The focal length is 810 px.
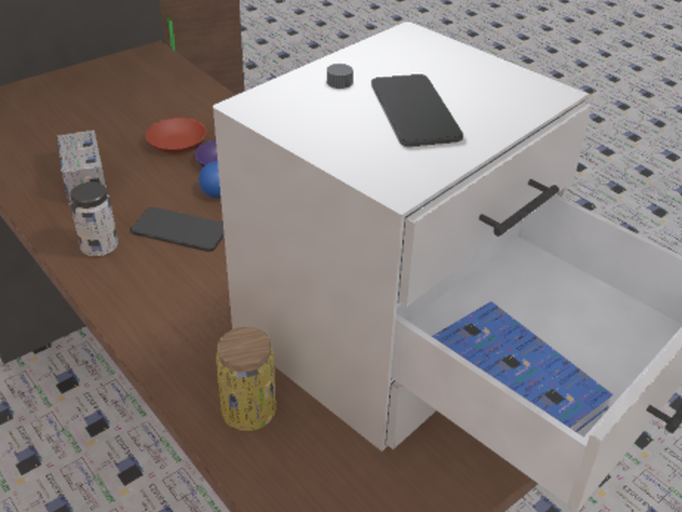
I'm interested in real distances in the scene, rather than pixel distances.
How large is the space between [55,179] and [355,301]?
0.810 metres

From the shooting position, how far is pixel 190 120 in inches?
64.07

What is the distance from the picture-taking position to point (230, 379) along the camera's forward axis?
1.011 meters

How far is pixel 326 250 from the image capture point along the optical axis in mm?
934

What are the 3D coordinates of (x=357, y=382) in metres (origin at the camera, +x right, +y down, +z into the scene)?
(0.021, 0.158, 1.021)

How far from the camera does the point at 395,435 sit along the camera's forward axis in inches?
40.74

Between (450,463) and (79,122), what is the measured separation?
41.98 inches

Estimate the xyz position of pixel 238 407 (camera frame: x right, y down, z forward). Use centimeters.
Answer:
(-13.0, 19.3, 104.1)

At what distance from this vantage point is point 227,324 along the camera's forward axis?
1225 mm

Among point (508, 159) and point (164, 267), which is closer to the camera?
point (508, 159)

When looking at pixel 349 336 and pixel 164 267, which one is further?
pixel 164 267

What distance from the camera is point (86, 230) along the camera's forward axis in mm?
1296

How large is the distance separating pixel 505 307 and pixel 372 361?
213 millimetres

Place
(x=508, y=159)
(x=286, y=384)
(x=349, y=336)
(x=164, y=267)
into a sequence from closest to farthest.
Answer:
1. (x=508, y=159)
2. (x=349, y=336)
3. (x=286, y=384)
4. (x=164, y=267)

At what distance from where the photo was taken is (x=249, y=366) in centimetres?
99.6

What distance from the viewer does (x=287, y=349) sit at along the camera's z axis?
1113 millimetres

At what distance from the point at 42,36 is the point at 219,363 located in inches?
43.24
